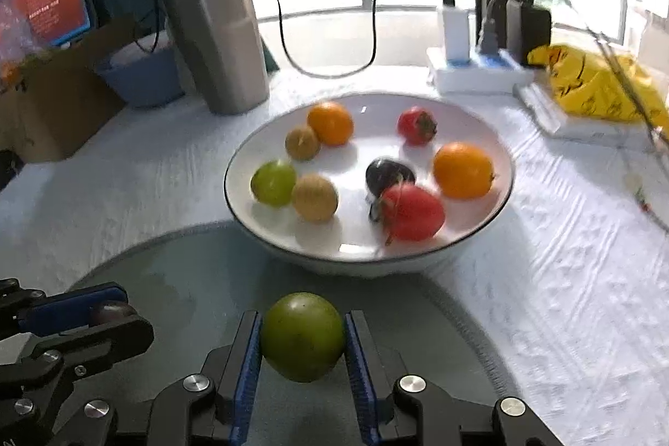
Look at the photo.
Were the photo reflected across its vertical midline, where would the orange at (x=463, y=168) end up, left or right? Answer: left
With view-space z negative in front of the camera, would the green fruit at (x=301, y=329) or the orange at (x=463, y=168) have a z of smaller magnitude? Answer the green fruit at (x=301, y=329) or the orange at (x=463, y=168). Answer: the green fruit
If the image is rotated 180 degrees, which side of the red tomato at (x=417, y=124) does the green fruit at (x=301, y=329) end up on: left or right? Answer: right
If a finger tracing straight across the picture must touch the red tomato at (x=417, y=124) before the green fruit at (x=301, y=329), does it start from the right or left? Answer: right
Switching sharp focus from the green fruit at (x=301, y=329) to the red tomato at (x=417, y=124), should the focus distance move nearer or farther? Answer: farther
